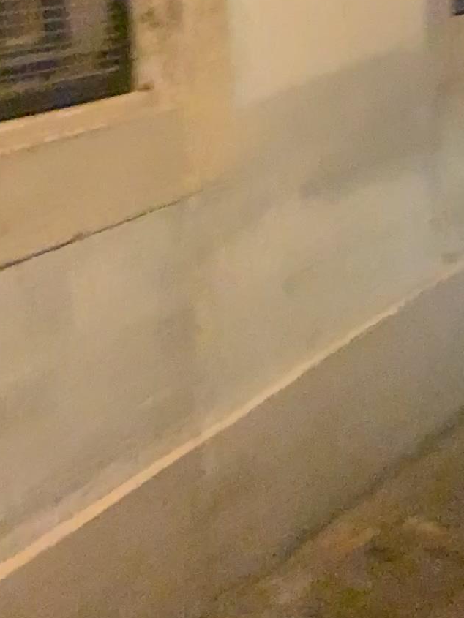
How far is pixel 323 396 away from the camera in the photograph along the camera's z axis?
2604 mm

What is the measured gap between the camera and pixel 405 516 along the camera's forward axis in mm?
2685

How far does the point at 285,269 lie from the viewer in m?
2.39

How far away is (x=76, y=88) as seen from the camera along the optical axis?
1.85 m

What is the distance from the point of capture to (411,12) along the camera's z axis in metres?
2.78

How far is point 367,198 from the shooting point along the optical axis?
2685 mm

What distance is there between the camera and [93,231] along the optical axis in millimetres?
1818

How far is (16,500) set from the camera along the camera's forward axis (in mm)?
1758

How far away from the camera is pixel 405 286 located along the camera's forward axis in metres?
2.93
